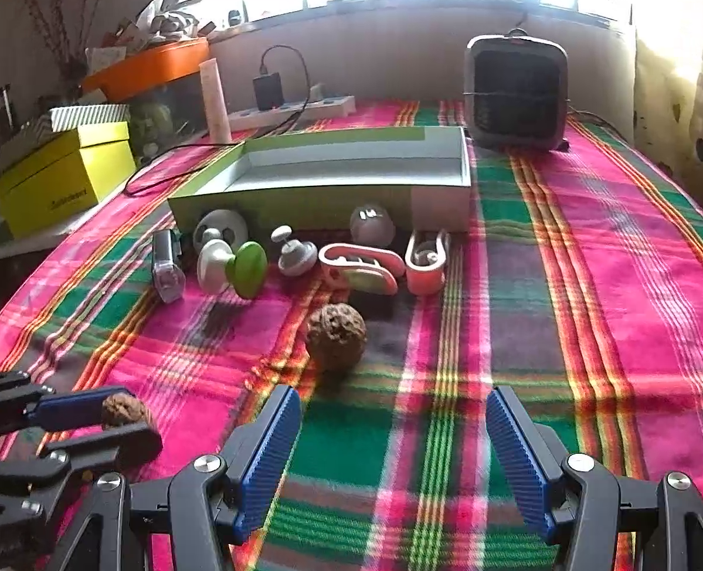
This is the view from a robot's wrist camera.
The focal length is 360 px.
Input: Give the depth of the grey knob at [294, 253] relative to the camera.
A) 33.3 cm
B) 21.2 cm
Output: B
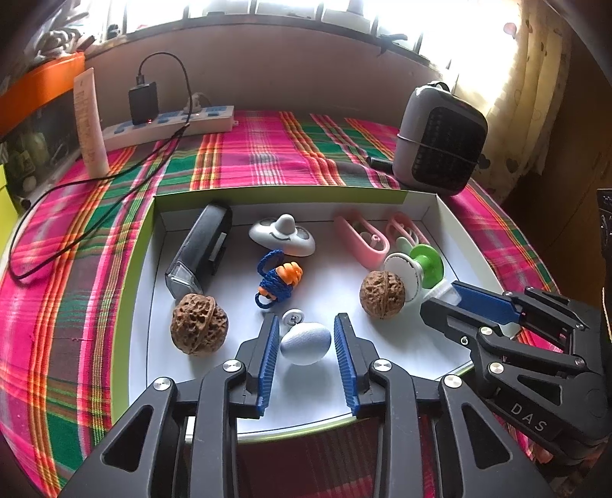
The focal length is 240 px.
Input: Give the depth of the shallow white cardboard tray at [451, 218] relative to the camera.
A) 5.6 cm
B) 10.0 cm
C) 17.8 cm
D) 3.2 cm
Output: C
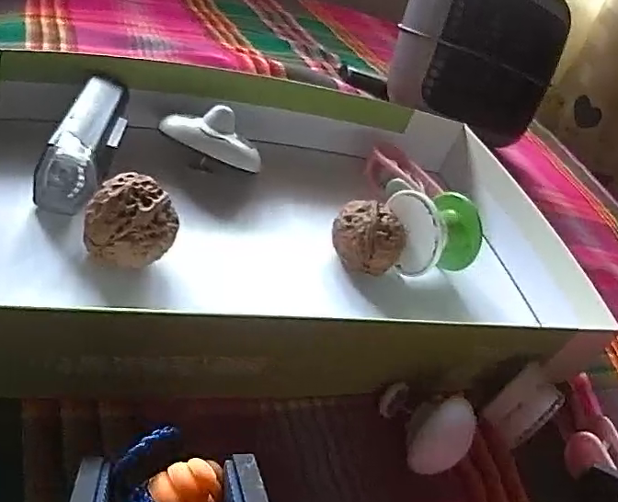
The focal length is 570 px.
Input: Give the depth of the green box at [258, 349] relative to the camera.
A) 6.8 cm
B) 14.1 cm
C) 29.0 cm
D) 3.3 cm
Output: B
